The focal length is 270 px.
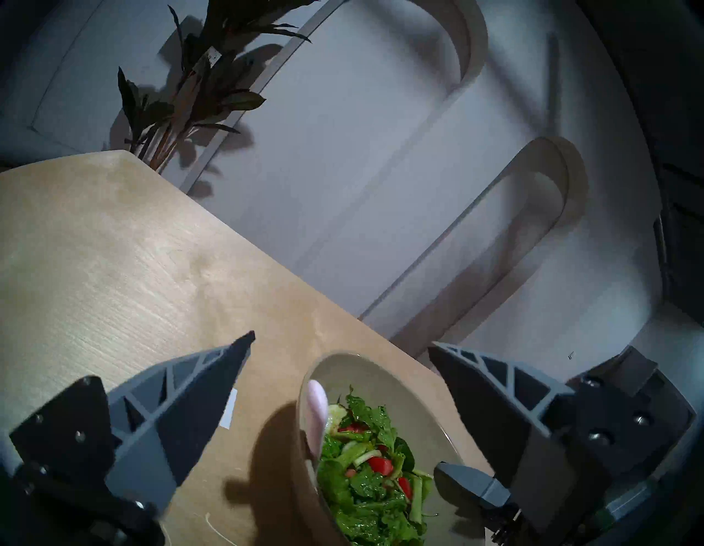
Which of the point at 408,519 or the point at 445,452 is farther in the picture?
the point at 445,452

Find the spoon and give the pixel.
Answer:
(317, 412)

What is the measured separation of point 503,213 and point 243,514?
91.64 inches

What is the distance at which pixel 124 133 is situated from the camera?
4.055ft

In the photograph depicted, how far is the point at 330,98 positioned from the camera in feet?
4.915

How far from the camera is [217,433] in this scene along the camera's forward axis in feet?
0.677

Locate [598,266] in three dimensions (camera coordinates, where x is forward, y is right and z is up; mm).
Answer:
(2084, 2247, 71)

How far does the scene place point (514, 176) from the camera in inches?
73.73

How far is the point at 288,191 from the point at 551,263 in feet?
6.931

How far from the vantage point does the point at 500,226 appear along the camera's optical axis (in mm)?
2040

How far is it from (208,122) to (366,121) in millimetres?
914

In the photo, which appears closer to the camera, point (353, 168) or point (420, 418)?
point (420, 418)

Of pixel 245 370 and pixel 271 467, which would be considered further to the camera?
pixel 245 370

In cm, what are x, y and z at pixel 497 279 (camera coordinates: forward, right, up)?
(224.8, 128.1, -4.3)

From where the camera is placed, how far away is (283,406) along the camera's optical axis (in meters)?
0.284

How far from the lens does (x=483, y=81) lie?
1371mm

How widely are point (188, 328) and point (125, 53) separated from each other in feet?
6.531

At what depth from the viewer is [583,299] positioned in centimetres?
223.3
